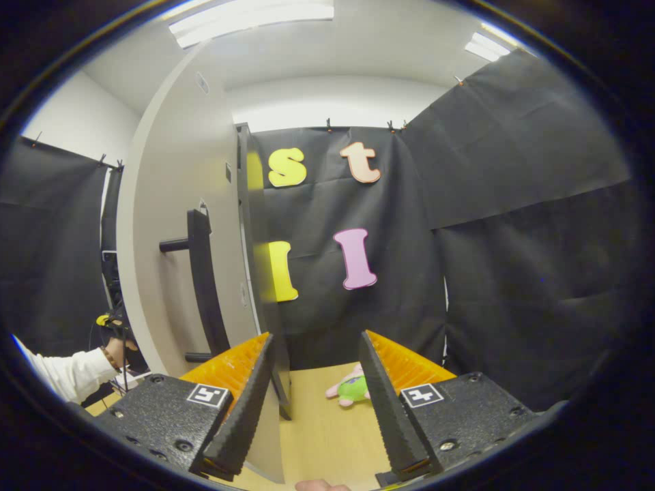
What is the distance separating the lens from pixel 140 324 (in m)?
0.099

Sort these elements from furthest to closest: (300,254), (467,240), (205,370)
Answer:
(300,254) > (467,240) > (205,370)

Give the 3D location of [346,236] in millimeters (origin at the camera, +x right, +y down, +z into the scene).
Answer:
(95, -47, 1065)

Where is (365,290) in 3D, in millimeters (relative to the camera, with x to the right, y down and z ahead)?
(188, 252, 1049)

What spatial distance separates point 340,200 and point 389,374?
106.6 centimetres

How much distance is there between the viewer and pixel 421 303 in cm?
104.7

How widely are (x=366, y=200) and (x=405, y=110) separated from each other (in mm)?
906

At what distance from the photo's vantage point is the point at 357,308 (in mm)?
1041

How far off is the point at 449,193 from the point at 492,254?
1.252 ft

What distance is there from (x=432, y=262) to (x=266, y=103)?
157.6 cm

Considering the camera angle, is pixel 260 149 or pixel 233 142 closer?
pixel 233 142

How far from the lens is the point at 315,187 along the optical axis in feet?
3.655

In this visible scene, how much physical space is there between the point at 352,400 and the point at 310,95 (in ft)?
6.444

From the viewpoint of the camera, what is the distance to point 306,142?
115.1cm

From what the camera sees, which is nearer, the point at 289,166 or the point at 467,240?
the point at 467,240

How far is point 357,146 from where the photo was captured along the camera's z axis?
1.139 meters

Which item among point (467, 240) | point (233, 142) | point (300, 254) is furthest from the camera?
point (300, 254)

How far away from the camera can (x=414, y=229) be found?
3.530 ft

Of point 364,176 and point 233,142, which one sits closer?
point 233,142

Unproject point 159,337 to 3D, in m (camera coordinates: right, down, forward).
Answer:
(-0.120, 0.075, 0.109)

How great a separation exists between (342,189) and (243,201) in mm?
740

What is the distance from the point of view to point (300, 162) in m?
1.131

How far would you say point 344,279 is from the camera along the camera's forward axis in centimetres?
105.1
